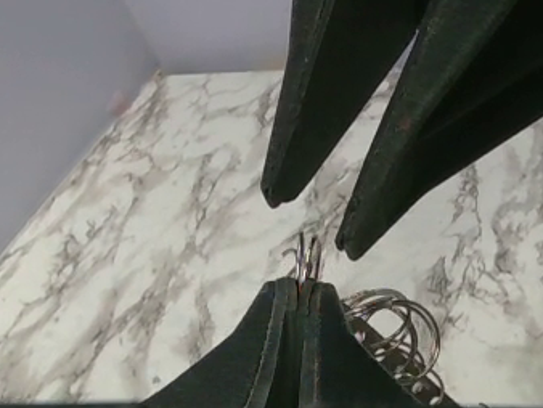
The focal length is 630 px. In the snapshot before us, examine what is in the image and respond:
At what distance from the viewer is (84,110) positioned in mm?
853

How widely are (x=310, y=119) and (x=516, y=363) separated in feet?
1.12

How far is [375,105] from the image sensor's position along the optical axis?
722 millimetres

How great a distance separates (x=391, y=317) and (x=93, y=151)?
49.9 cm

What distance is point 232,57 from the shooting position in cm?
90.6

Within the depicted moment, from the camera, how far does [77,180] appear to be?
2.640 feet

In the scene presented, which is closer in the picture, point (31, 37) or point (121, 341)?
point (121, 341)

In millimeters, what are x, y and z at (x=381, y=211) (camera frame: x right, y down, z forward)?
(28, 2, 160)

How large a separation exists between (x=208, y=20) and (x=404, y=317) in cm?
54.9

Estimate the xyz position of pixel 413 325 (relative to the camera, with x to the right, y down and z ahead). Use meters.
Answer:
(0.112, 0.095, 0.484)

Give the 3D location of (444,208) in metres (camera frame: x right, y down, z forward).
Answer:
(0.159, 0.004, 0.569)

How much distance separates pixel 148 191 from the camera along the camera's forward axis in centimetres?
73.8

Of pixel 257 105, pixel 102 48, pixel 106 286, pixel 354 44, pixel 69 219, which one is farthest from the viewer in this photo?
pixel 102 48

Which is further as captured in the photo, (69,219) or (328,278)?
(69,219)

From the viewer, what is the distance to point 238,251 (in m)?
0.62

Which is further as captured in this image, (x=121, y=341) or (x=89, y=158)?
(x=89, y=158)

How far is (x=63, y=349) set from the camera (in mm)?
599

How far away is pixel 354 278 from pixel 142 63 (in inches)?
21.54

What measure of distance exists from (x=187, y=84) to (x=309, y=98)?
0.76 m

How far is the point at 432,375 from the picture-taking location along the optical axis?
45.1 cm

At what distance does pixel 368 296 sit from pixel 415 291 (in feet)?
0.13

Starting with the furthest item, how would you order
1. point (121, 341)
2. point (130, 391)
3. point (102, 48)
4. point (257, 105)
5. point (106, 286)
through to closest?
point (102, 48), point (257, 105), point (106, 286), point (121, 341), point (130, 391)

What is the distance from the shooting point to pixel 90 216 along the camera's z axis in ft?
2.44
